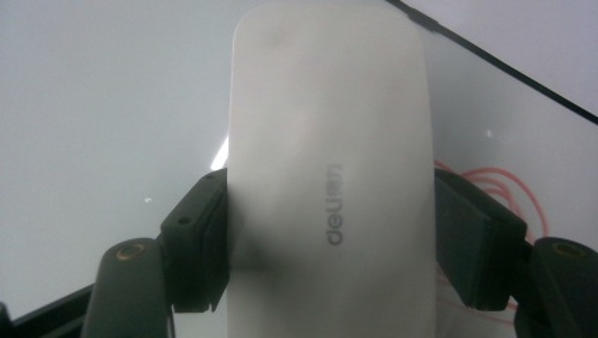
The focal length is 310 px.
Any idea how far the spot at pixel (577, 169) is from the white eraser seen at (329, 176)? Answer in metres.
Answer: 0.112
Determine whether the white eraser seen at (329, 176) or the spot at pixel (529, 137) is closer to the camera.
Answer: white eraser seen at (329, 176)
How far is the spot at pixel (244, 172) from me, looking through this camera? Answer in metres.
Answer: 0.085
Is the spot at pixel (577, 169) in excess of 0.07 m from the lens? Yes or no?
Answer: yes
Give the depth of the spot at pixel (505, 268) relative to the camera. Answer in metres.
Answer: 0.067
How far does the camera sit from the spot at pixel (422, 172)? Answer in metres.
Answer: 0.086
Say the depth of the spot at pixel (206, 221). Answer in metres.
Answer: 0.071
